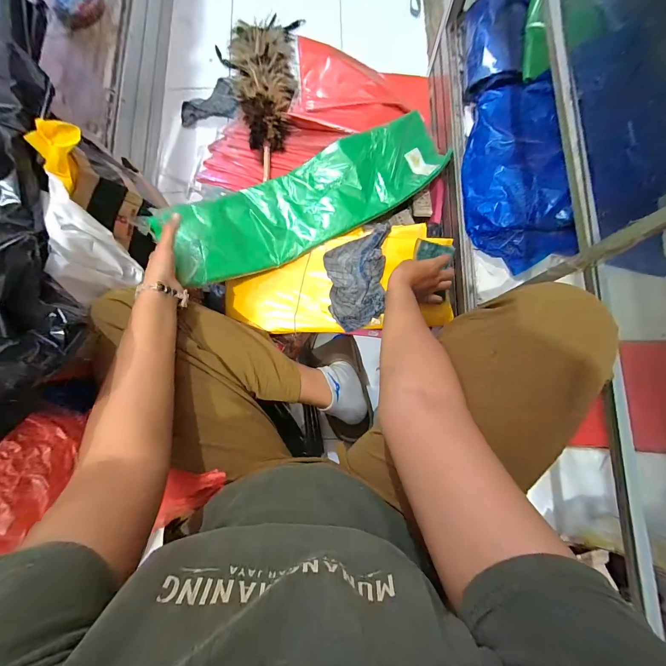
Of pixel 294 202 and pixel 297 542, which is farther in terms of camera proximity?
pixel 294 202

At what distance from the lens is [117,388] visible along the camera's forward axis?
321 mm

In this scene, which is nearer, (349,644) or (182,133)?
(349,644)

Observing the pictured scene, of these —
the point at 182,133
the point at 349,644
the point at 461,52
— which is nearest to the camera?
the point at 349,644

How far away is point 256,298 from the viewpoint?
1.860 feet

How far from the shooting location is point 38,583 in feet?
0.572

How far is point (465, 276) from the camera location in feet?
1.893

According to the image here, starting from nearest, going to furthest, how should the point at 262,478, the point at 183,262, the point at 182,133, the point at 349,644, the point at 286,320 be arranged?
1. the point at 349,644
2. the point at 262,478
3. the point at 183,262
4. the point at 286,320
5. the point at 182,133

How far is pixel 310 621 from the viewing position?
17.6 centimetres

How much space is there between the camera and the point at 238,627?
0.170 meters

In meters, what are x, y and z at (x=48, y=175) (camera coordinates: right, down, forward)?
(-0.354, -0.196, 0.381)

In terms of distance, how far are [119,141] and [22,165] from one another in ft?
1.182

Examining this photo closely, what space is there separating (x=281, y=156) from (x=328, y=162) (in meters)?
0.128

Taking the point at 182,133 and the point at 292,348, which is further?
the point at 182,133

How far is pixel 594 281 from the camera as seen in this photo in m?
0.327

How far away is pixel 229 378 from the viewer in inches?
18.12

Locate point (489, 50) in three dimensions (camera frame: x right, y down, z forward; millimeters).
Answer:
(296, -532, 576)

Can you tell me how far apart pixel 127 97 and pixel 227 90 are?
0.238 meters

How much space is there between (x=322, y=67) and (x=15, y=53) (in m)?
0.522

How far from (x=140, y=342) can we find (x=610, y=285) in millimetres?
785

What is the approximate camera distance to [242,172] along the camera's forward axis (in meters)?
0.663

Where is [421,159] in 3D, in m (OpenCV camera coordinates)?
(0.185, -0.362, 0.638)

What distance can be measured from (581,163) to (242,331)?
49.0 cm
